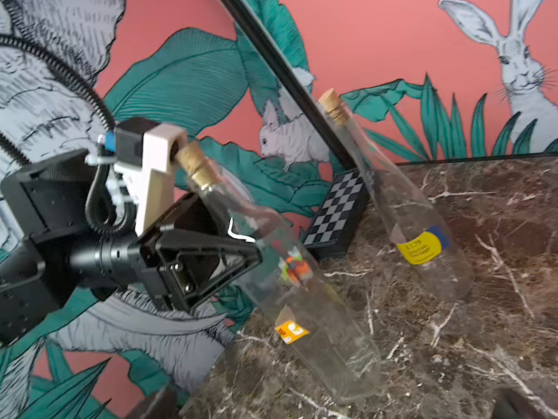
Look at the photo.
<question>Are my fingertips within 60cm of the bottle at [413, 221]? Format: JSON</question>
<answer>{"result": true}</answer>
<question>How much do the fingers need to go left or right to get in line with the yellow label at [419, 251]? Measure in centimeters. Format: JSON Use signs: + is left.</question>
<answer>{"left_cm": -12}</answer>
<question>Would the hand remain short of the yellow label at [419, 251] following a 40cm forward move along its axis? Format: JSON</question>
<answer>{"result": false}</answer>
